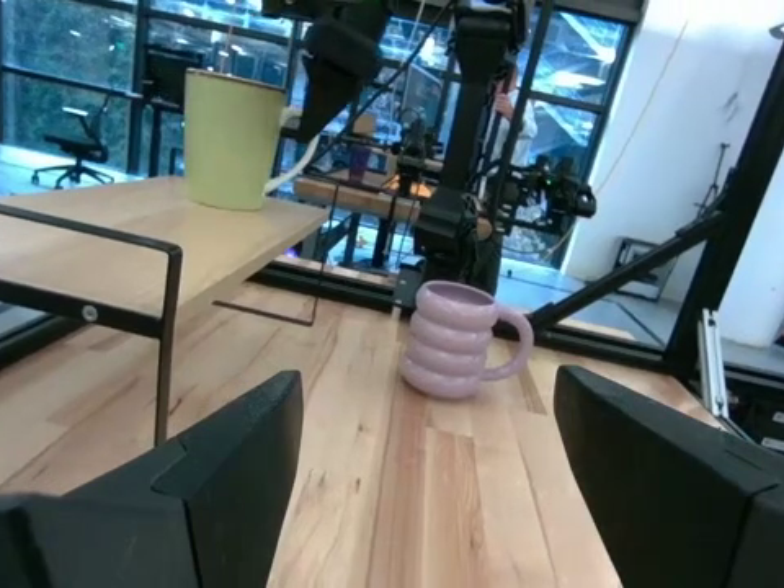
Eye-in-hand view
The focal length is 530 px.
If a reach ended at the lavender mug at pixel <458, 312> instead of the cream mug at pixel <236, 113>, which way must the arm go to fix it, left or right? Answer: left
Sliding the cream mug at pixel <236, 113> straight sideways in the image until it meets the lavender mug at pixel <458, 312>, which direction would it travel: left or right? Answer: right
